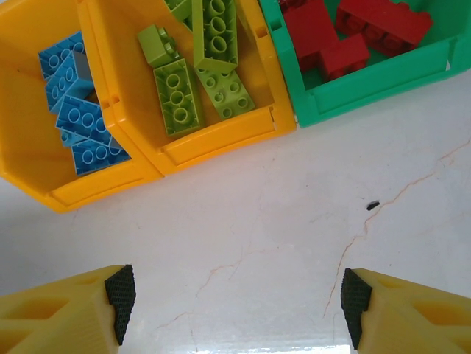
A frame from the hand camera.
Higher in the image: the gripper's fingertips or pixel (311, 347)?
The gripper's fingertips are higher in the image.

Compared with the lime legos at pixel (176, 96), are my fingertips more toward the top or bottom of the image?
The fingertips are closer to the bottom edge than the lime legos at pixel (176, 96).

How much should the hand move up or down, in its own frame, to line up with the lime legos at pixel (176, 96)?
It's 2.1cm up.

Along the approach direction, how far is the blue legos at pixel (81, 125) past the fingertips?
Approx. 18.2cm.

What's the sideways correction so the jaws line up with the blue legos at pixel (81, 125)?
Looks like 14.1cm left.

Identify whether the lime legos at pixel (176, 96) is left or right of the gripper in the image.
For the lime legos at pixel (176, 96), it's left.

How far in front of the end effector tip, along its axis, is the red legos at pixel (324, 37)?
About 16.8cm, forward only.

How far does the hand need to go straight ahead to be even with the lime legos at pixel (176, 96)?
The lime legos at pixel (176, 96): 19.4cm.

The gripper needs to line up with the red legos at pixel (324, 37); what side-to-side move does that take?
Estimate: 6.4cm right.

